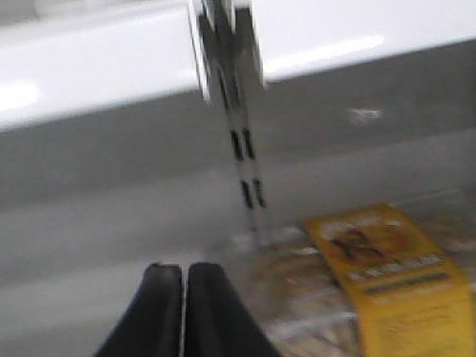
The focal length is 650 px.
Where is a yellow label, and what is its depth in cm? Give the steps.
Position in the image: (399, 309)
Endpoints: (358, 317), (466, 275)
Span in pixels = sqrt((466 - 358)**2 + (317 - 275)**2) = 116 px
Physical span ~ 7.4 cm
Distance = focal length * physical span / span in pixels = 650 * 7.4 / 116 = 41.5 cm
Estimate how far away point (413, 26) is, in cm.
20.6
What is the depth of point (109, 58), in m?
0.24
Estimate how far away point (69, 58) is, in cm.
23.7
